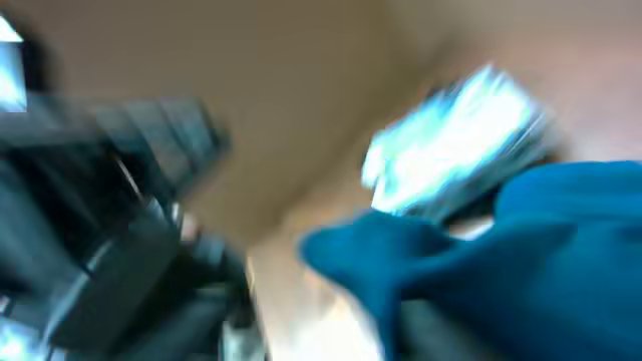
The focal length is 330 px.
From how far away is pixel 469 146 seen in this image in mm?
483

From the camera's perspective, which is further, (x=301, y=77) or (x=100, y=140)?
(x=301, y=77)

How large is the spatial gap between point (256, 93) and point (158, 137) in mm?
687

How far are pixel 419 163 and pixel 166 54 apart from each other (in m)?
0.586

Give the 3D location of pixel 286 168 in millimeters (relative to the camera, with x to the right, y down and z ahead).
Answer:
(-85, -29, 877)

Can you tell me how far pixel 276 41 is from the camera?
762 millimetres

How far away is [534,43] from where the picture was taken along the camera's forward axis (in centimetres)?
61.9

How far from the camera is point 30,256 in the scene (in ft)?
0.381

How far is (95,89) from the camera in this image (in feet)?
2.283

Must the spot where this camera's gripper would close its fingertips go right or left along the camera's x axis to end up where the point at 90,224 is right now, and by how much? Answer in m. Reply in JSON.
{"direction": "left", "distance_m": 0.089}

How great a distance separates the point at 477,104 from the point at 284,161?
1.607ft

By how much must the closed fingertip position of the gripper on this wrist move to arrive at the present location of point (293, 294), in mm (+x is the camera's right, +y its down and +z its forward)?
(-51, 205, 585)

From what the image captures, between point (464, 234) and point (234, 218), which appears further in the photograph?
point (234, 218)

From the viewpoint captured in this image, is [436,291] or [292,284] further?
[292,284]

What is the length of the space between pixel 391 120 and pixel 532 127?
0.387 metres

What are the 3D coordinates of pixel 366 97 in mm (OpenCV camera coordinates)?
(130, -218, 865)

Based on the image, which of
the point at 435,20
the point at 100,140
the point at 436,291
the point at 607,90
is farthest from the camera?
the point at 435,20

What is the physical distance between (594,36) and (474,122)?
0.236 meters

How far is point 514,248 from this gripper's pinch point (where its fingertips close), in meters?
0.066

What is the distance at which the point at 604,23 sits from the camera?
48.6 cm

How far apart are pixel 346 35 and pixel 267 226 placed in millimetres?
544

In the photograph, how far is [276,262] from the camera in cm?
78.6

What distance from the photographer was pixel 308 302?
637 mm

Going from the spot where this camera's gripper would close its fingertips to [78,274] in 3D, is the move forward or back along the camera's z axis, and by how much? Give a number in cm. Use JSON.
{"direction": "forward", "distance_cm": 2.8}

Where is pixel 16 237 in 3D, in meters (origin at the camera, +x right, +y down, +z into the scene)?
(-0.107, 0.020, 0.114)

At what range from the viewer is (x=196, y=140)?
0.142m

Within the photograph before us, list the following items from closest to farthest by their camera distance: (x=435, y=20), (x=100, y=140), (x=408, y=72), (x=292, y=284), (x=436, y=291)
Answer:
1. (x=436, y=291)
2. (x=100, y=140)
3. (x=292, y=284)
4. (x=435, y=20)
5. (x=408, y=72)
